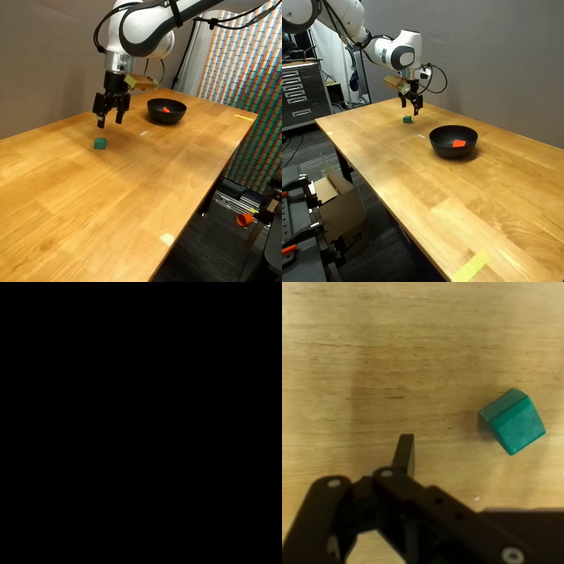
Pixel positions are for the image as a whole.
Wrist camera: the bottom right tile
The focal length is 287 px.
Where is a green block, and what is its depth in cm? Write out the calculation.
Pixel: (518, 426)
Edge pixels: (496, 399), (527, 445)
Apparent size = √((527 - 496)² + (445 - 399)²) = 55 px
True size ≈ 4.0 cm
Distance = focal length · true size / apparent size = 287 · 4.0 / 55 = 20.9 cm
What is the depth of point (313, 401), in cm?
19.0
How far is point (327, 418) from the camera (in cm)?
19.6
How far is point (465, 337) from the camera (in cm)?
19.5
